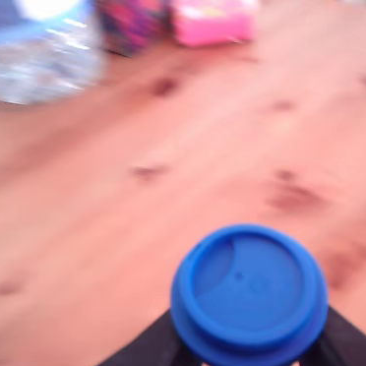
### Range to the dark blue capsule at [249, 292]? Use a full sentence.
The z-distance from the camera to the dark blue capsule at [249, 292] is 0.095 m.

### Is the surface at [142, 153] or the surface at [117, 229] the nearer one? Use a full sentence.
In the comparison between the surface at [142, 153] and the surface at [117, 229], the closer to the camera is the surface at [117, 229].

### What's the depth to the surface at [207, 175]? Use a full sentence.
The camera is separated from the surface at [207, 175] by 0.397 m.

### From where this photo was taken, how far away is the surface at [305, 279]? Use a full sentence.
Along the camera's viewing axis, the surface at [305, 279] is 0.095 m out.

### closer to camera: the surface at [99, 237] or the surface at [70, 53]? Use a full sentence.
Checking the surface at [99, 237] against the surface at [70, 53], the one with less depth is the surface at [99, 237].

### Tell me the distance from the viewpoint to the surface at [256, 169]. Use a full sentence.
The scene depth at the surface at [256, 169] is 0.394 m.

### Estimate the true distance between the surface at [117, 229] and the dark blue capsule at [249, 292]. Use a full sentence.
Taking depth into account, the surface at [117, 229] and the dark blue capsule at [249, 292] are 0.278 m apart.

